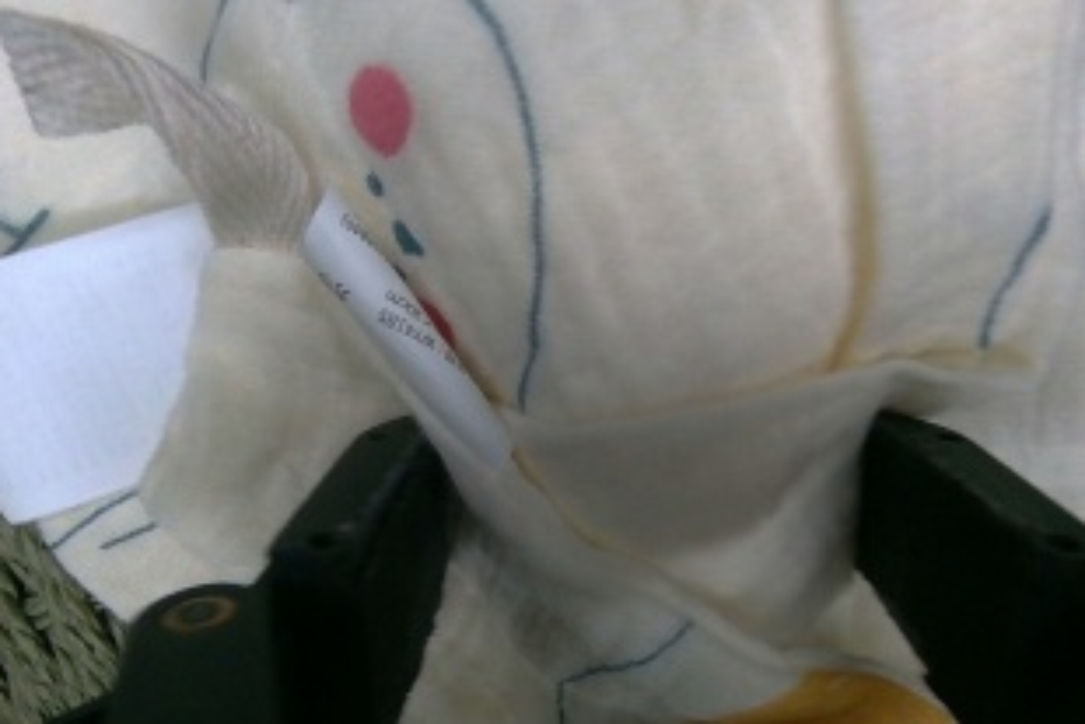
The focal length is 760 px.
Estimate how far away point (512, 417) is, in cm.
8.4
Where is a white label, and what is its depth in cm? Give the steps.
Pixel: (36, 368)
Endpoints: (26, 253), (97, 499)
Apparent size = √((97 - 26)² + (499 - 253)²) = 256 px
Actual size ≈ 3.7 cm
Distance from the camera = focal length · actual size / apparent size = 760 · 3.7 / 256 = 11.0 cm
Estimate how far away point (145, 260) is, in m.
0.095
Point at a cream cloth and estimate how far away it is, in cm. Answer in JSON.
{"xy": [687, 264], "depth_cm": 8.0}
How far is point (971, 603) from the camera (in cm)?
7.3
